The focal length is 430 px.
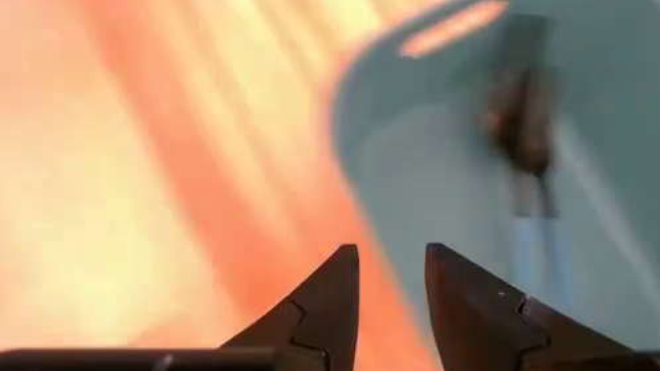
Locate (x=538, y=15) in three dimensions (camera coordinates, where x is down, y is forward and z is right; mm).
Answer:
(-74, 180, 91)

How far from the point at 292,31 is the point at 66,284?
0.173 metres

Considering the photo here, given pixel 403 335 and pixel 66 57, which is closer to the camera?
pixel 403 335

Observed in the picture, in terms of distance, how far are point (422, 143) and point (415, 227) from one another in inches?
1.74

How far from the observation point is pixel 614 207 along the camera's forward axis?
0.215 m

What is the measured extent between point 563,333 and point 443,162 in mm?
168

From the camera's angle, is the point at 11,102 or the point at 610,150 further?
the point at 11,102

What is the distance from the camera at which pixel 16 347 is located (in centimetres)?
21.1

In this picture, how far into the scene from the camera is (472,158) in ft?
0.732

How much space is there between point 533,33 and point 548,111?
0.147ft

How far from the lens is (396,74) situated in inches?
7.05

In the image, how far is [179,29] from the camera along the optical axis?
0.783 feet

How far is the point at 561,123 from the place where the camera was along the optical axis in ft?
0.731

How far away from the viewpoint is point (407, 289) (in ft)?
0.706

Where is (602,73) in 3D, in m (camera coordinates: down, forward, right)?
(-0.053, 0.192, 0.128)

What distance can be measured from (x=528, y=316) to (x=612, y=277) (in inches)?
7.36

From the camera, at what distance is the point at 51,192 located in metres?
0.223

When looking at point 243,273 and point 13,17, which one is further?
point 13,17

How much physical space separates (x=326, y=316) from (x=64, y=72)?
23.2 centimetres

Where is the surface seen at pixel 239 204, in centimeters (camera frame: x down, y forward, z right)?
(1.0, 22.2, -4.6)

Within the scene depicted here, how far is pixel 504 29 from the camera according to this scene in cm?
18.4
